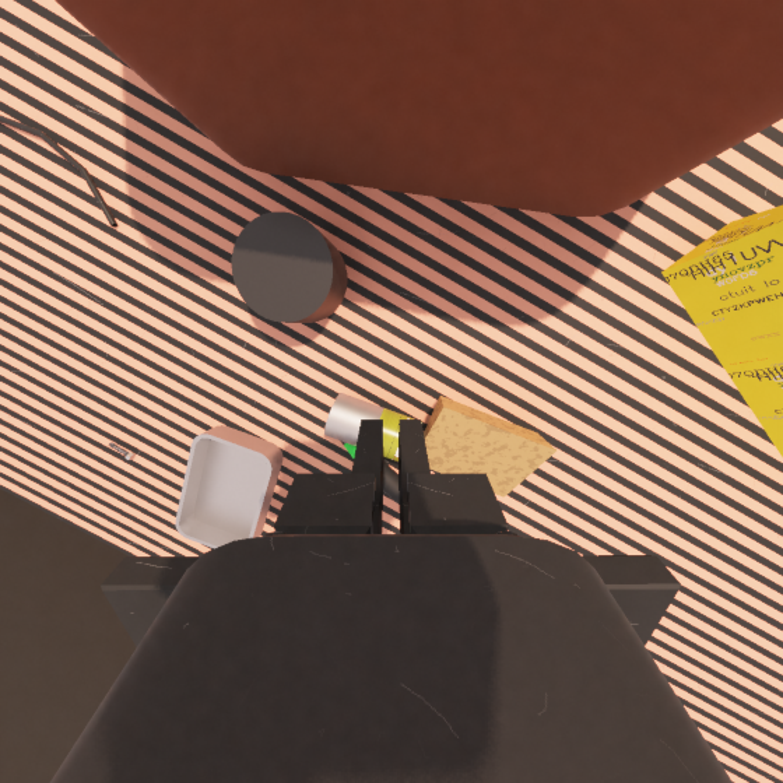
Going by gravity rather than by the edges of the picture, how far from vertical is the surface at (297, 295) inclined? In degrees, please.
90 deg.
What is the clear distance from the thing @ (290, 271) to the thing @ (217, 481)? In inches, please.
3.1 inches.
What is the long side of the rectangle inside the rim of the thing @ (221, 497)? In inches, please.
2.8 inches.
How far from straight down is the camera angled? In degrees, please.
13 deg.
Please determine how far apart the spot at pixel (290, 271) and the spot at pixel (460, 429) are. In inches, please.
4.6 inches.
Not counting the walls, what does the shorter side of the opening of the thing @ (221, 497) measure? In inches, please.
1.8 inches.
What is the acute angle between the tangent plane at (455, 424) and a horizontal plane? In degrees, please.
30 deg.
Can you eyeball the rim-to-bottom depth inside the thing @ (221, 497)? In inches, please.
0.5 inches.
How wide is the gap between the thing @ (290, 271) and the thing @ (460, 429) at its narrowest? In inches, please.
3.1 inches.
